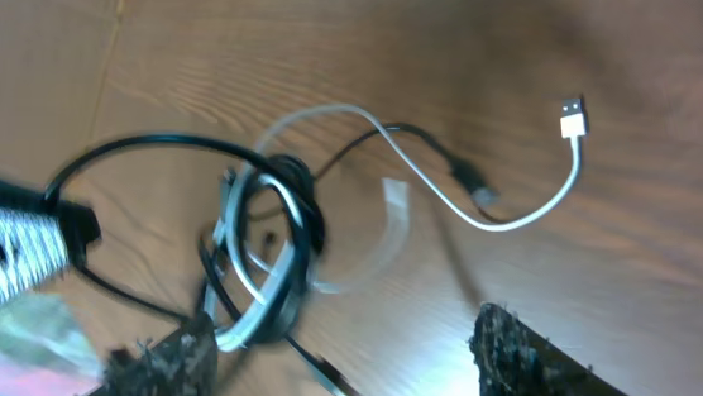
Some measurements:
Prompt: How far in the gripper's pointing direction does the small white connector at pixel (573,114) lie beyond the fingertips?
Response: About 20.5 cm.

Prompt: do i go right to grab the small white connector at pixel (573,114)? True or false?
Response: true

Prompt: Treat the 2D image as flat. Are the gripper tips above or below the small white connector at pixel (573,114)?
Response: Below.

